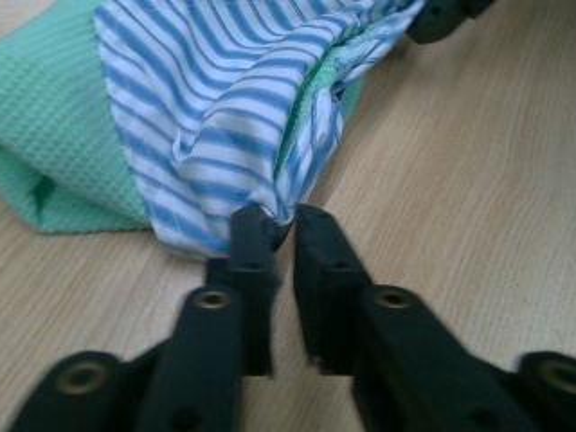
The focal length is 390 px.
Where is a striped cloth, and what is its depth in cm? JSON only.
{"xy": [213, 53], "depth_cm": 14.9}
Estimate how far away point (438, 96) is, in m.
0.17
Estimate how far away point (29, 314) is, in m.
0.12
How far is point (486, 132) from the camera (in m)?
0.16
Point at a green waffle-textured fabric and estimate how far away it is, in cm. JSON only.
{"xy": [24, 108], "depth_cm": 10.0}
